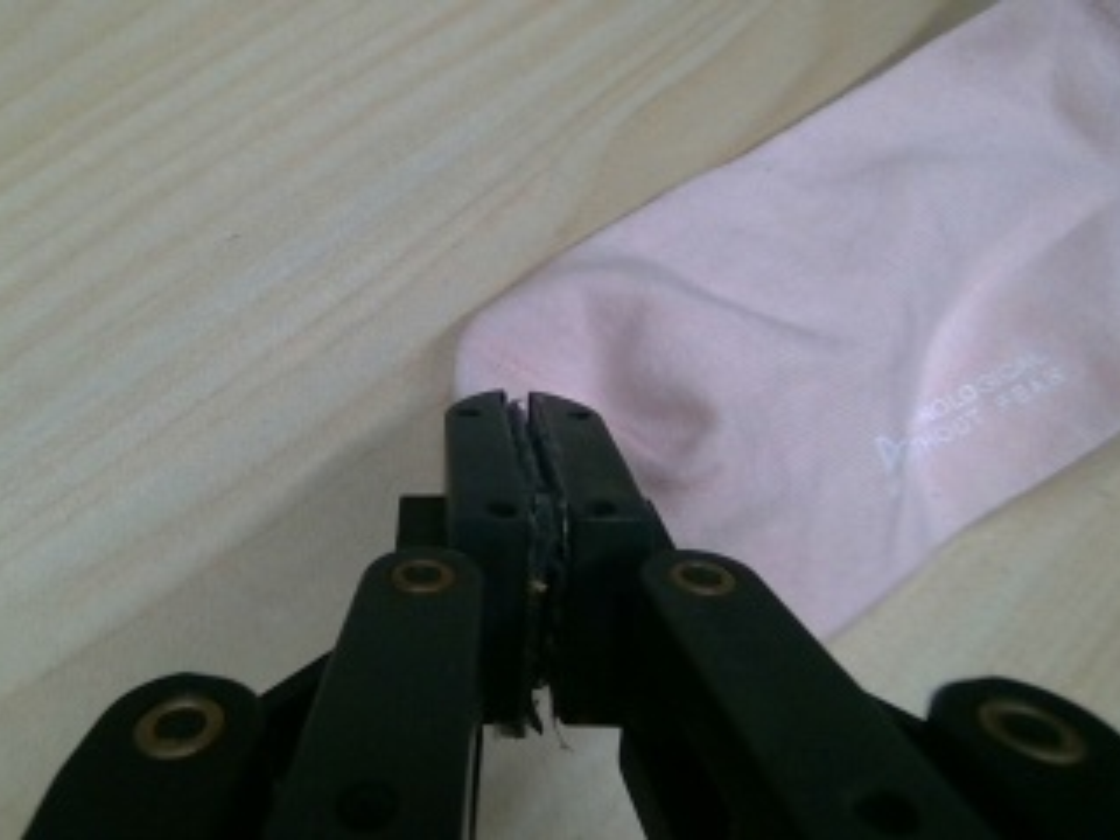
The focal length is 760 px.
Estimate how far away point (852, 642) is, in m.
0.11
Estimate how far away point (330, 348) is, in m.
0.12
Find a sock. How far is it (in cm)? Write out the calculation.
Location: (876, 323)
Edges: (788, 133), (1003, 499)
Size in the image = sqrt((1003 - 788)**2 + (499 - 133)**2) = 424 px
Physical size ~ 7.3 cm
Depth = focal length * physical size / size in the image = 760 * 7.3 / 424 = 13.1 cm
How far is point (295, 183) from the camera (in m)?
0.13
